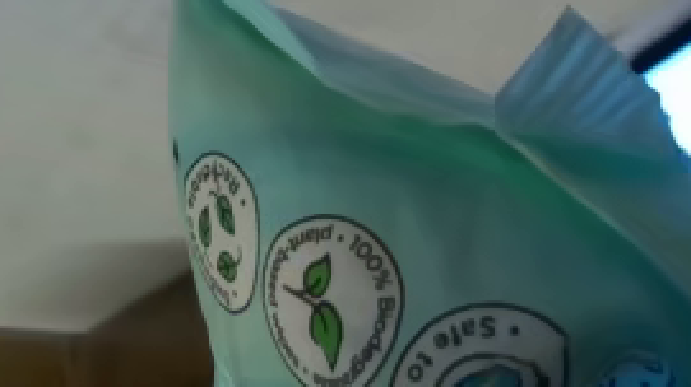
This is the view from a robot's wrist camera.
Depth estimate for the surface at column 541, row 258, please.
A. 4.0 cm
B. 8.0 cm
B
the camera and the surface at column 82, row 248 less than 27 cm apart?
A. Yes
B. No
B
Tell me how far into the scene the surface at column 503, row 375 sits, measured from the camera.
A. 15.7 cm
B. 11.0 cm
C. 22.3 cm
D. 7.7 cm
D
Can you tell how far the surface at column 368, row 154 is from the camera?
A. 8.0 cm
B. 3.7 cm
A
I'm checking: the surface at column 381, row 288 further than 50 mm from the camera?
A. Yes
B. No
A
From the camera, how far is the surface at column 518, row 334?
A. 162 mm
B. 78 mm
B
